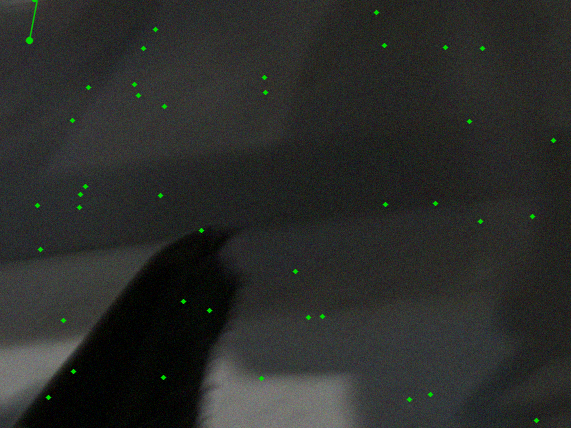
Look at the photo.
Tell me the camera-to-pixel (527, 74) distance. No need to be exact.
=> It's roughly 13 inches from the lens.
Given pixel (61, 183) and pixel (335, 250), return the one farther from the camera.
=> I think pixel (61, 183).
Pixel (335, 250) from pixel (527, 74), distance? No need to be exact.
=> Best guess: 7 inches.
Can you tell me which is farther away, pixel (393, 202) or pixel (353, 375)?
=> The farther one is pixel (393, 202).
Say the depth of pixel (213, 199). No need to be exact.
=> Its depth is about 11 inches.
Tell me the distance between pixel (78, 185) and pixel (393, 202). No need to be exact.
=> Somewhere around 5 inches.
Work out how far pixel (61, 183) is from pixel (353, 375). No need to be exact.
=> Around 7 inches, point to point.
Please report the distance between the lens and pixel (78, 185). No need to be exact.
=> Roughly 12 inches.
